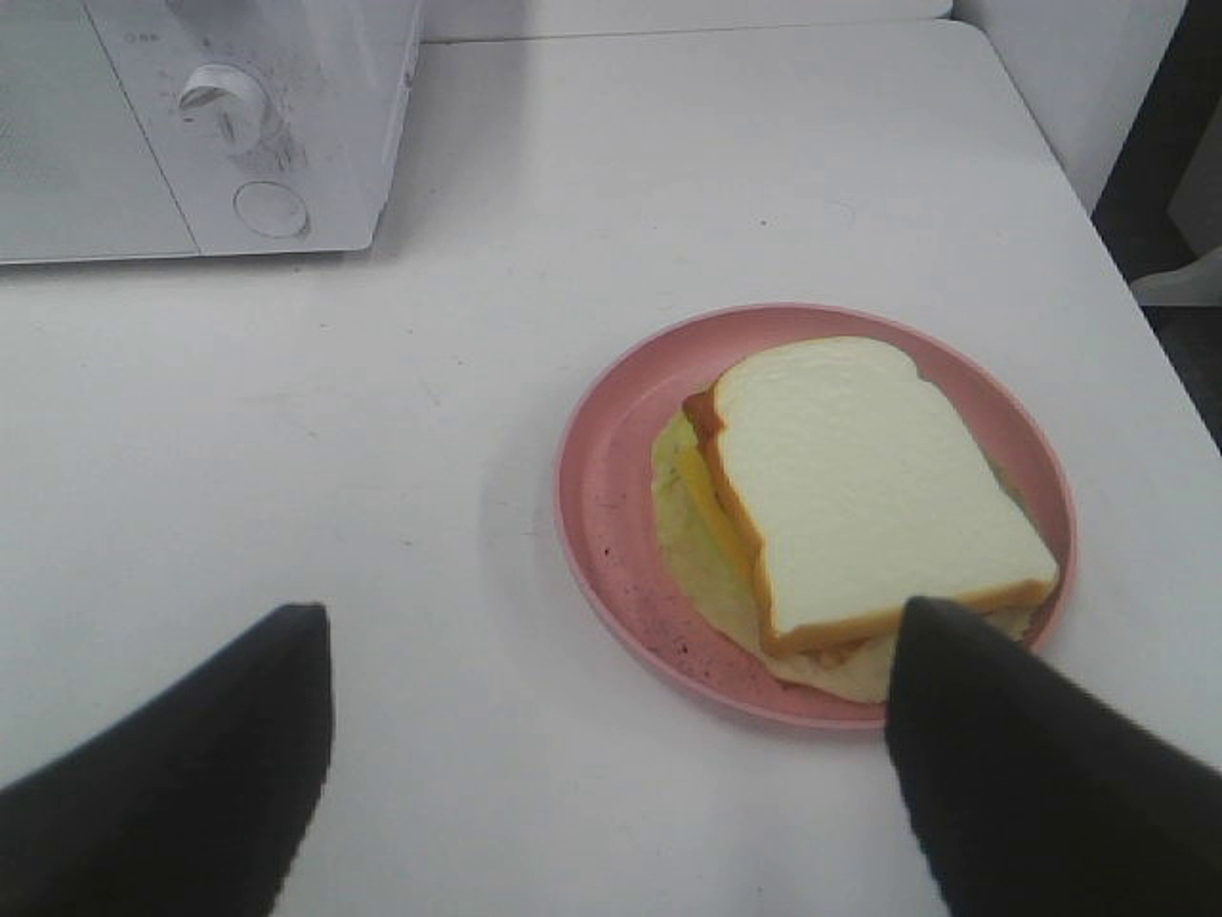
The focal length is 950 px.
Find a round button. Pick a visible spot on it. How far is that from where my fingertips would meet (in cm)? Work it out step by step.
Where the fingertips would meet: at (612, 668), depth: about 12.0 cm
Round button: at (270, 209), depth: about 49.7 cm
Forward = object depth - fingertip depth = 49.7 - 12.0 = 37.7 cm
Right of the fingertips: about -17.7 cm
Down from the fingertips: about -14.1 cm
Distance = sqrt(forward^2 + right^2 + down^2) = sqrt(37.7^2 + (-17.7)^2 + (-14.1)^2) = 44.0 cm
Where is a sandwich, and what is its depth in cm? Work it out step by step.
Location: (829, 491)
Edge pixels: (706, 619), (971, 435)
Apparent size = sqrt((971 - 706)^2 + (619 - 435)^2) = 323 px
Physical size: about 12.7 cm
Depth = focal length * physical size / apparent size = 950 * 12.7 / 323 = 37.4 cm
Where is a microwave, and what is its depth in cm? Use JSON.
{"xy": [176, 128], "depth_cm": 46.0}
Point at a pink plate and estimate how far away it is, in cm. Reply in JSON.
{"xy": [604, 505], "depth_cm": 41.5}
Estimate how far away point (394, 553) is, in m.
0.411
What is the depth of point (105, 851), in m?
0.068
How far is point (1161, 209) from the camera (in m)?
1.579
